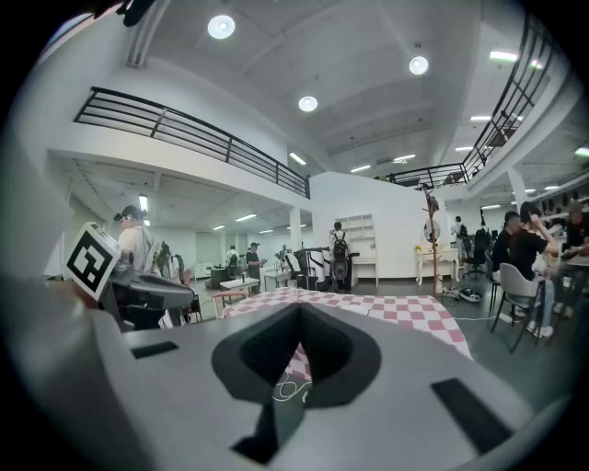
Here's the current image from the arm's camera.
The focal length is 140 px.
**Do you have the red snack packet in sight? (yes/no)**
no

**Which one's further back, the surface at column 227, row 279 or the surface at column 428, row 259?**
the surface at column 227, row 279

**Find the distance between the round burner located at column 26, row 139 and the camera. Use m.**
This photo doesn't show any round burner.

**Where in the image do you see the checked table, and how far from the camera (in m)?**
column 405, row 307, 0.58 meters

